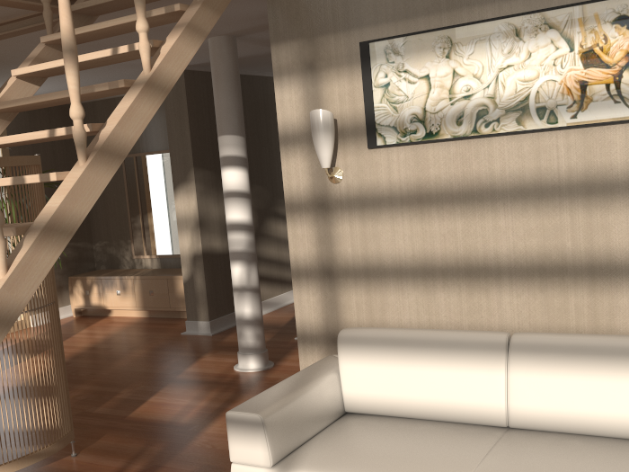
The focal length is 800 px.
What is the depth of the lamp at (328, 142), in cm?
376.2
